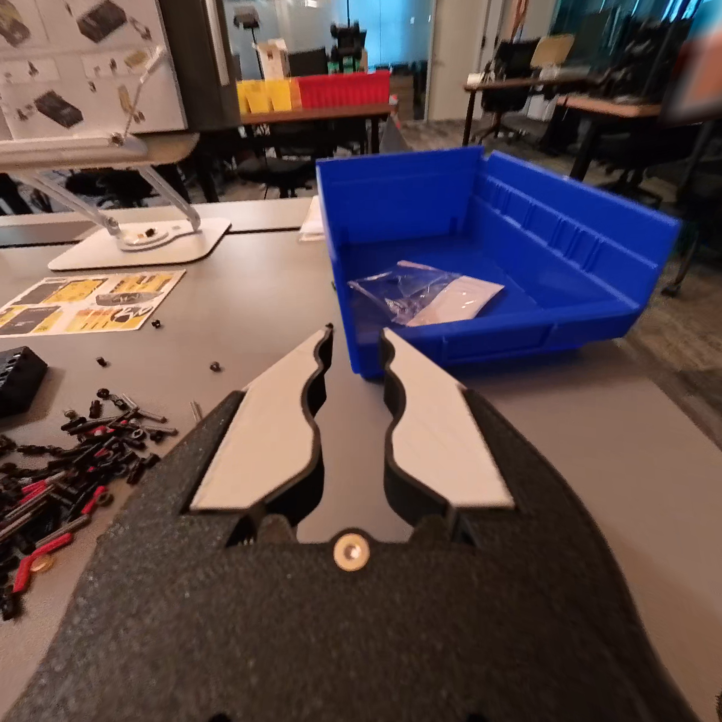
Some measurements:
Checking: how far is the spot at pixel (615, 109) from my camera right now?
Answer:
145.0cm.
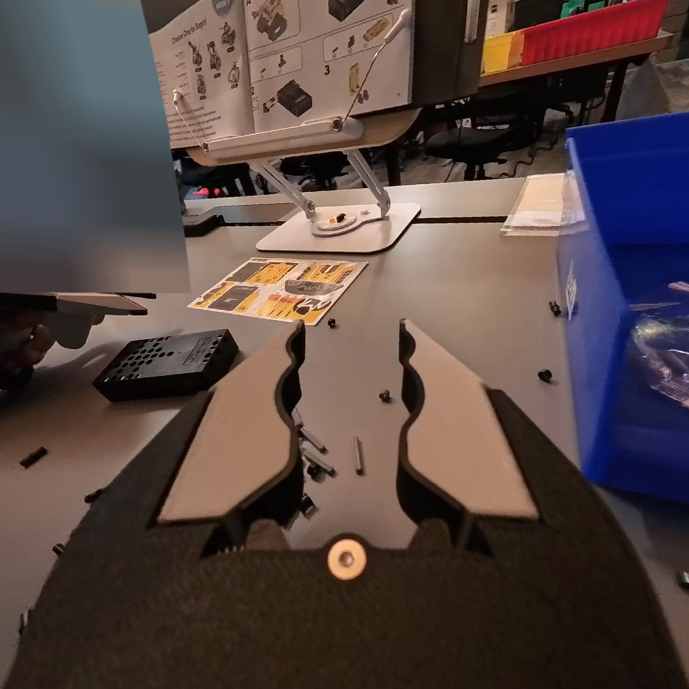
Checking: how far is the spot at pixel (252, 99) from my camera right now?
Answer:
36.6cm.
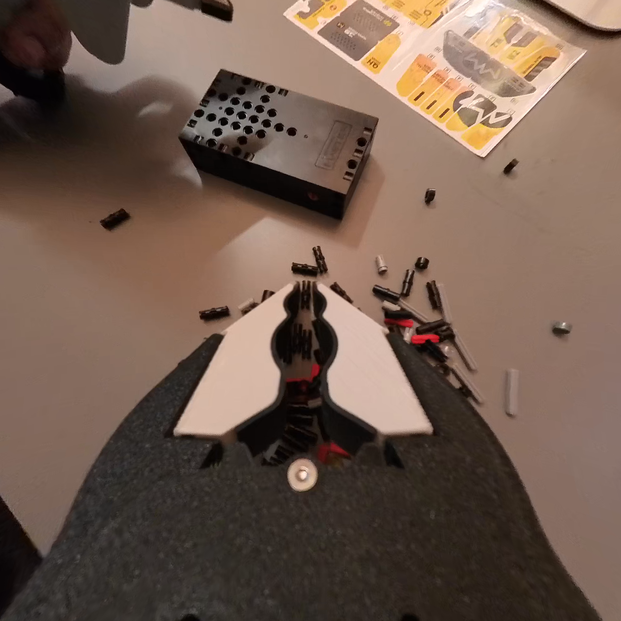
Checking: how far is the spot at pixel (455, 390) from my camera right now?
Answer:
7.5cm.
